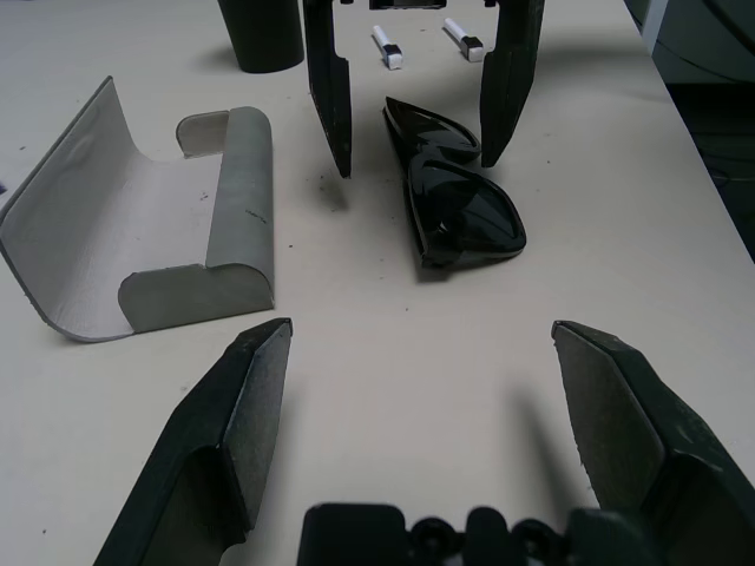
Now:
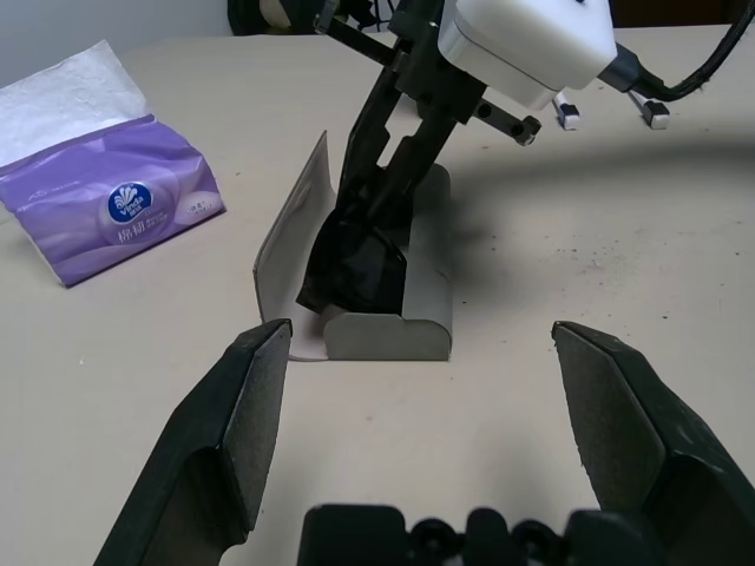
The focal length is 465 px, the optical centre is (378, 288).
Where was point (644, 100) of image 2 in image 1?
[461, 35]
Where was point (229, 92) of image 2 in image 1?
[8, 59]
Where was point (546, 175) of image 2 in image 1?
[373, 112]
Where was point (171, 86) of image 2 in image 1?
out of view
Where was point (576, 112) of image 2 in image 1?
[398, 51]
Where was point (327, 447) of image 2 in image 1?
[127, 433]
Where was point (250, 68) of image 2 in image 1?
[38, 33]
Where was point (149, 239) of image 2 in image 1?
out of view
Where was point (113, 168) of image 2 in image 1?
out of view
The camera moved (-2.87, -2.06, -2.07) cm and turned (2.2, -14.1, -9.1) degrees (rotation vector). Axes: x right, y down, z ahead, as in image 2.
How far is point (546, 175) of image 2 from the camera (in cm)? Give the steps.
In image 1: (373, 112)
Lens distortion: small
Without the rotation = (373, 112) rotated by (-2.2, 14.1, 9.1) degrees = (516, 137)
Disparity in y = 137 - 175 = -38 px
Pixels from centre = 137 - 288 = -151 px
Depth = (focal length * move down - pixels from centre * move ahead) / disparity = (465 * (-2.06) - (-151) * (-2.07)) / (-38) = (-957.9 - 312.57) / (-38) = -1270.47 / (-38) = 33.4 cm
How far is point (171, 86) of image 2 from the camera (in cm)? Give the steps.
In image 1: out of view, so can't triangulate
Depth by eye ~ 68.5 cm
